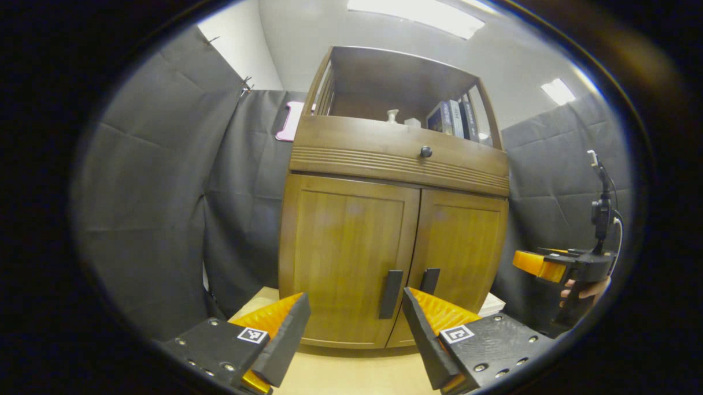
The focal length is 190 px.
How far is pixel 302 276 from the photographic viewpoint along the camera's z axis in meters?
0.295

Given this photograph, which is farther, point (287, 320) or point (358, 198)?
point (358, 198)

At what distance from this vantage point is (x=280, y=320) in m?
0.081

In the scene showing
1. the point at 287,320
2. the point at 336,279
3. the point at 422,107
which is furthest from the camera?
the point at 422,107

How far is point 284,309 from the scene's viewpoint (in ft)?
0.320

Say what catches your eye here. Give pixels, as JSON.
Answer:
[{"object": "brown wooden double-door shoe cabinet", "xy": [389, 222]}, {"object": "round black knob", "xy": [426, 152]}, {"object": "pale wooden floor", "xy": [344, 377]}]

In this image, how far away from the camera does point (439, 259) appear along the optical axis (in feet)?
1.008

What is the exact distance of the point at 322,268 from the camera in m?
0.297

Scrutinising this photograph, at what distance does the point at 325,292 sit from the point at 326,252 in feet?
0.299

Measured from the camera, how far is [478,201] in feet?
1.033

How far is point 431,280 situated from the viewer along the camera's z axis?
0.960ft

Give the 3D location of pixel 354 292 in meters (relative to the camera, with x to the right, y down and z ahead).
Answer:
(0.004, 0.196, 0.296)

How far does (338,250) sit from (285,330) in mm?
227

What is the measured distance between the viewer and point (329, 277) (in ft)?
0.974

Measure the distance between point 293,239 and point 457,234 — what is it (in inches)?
12.05

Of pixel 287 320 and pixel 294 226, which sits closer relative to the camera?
pixel 287 320

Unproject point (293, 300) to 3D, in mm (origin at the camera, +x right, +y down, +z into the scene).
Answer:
(-44, 87, 114)

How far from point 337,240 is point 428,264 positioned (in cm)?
18.0
